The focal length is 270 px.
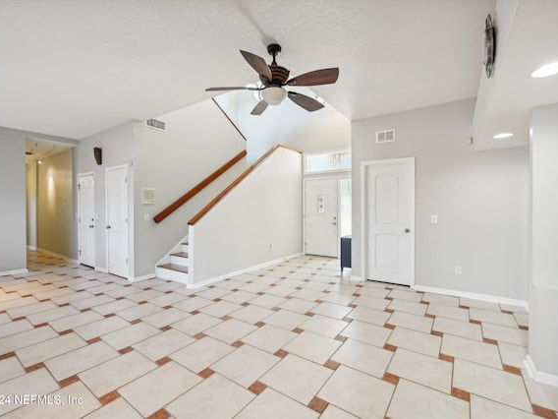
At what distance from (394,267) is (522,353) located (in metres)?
2.05

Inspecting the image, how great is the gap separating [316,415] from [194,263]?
312 cm

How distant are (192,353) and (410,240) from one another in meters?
3.37

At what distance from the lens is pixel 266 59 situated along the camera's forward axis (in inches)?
109

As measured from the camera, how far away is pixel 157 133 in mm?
5110

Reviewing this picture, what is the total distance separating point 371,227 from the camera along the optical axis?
4532mm

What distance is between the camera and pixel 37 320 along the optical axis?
10.6 ft

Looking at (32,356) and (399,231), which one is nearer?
(32,356)

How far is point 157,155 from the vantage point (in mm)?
5130

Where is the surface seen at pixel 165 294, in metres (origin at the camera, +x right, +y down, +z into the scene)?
(-1.68, 1.26, 4.09)

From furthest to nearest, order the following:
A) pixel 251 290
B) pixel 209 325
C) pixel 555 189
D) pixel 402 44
pixel 251 290 > pixel 209 325 > pixel 402 44 > pixel 555 189

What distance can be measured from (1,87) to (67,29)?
2070 millimetres

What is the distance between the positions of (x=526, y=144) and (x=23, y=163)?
844 cm

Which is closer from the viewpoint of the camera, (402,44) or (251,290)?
(402,44)

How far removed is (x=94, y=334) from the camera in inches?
112

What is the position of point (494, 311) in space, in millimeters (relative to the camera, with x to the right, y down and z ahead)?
(2661, 1251, 3226)

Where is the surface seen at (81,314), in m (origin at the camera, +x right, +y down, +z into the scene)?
(-2.41, 1.28, 3.39)

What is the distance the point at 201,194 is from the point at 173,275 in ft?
6.23

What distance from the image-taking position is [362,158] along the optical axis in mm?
4510

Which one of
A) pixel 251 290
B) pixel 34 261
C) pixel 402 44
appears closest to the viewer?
pixel 402 44

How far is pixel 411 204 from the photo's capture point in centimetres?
412

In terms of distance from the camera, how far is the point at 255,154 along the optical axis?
8.37 meters

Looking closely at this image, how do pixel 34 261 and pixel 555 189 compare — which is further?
pixel 34 261
